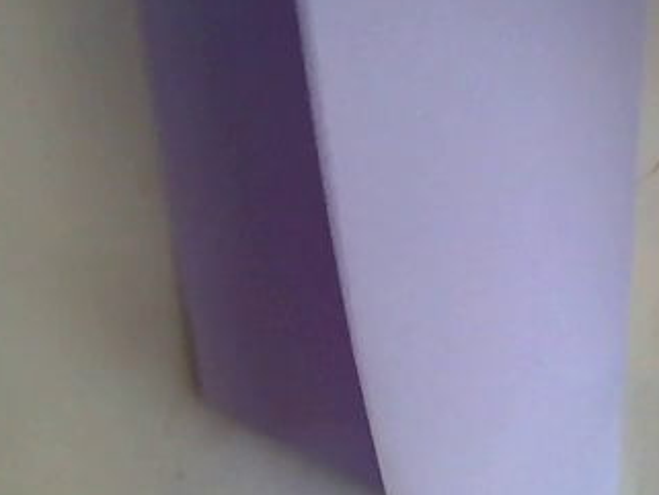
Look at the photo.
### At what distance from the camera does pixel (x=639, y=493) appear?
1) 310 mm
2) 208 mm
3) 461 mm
2

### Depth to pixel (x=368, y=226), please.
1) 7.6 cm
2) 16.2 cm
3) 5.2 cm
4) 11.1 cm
4

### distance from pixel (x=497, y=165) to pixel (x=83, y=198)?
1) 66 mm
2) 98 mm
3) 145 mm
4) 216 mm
1

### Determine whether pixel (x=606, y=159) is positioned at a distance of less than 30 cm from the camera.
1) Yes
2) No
1

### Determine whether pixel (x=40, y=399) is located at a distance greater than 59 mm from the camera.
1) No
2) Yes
2

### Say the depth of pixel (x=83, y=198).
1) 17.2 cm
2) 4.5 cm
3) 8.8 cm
3

